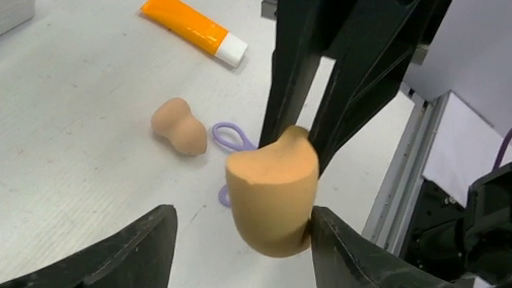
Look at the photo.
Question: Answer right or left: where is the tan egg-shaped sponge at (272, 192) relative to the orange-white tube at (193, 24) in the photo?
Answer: right

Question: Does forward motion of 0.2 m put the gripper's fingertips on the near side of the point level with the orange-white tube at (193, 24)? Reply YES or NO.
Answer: YES

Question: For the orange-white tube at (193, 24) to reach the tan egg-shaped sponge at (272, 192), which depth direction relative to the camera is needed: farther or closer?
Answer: closer

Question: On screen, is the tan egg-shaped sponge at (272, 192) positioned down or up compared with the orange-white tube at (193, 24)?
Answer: down

